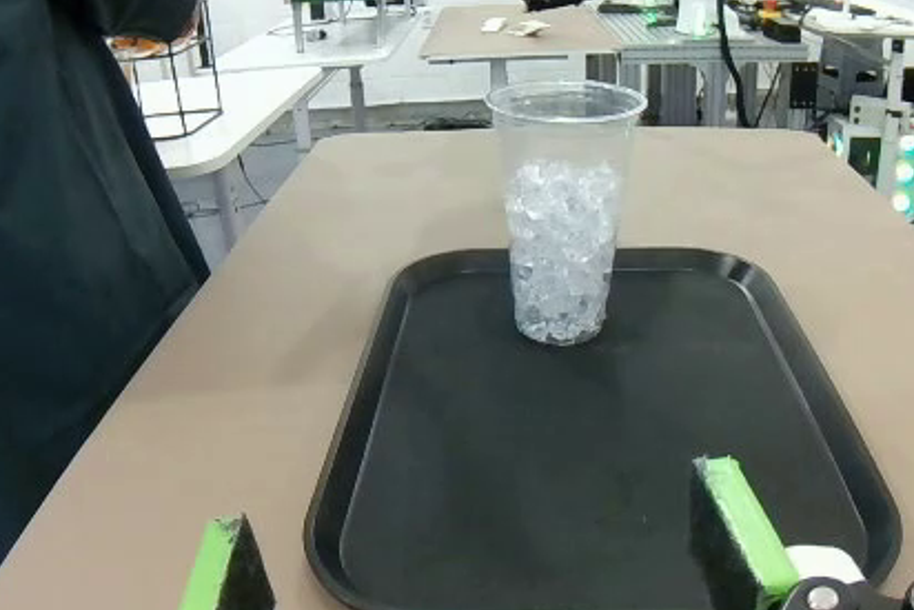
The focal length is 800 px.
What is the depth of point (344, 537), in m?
0.351
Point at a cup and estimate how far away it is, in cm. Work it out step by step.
Location: (566, 216)
Edges: (565, 83), (565, 344)
Span in the image = 344 - 83 = 261 px
Real span ≈ 15.9 cm
Distance from the camera = focal length · real span / span in the image = 800 · 15.9 / 261 = 48.7 cm
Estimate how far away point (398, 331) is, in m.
0.516
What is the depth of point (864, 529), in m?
0.324
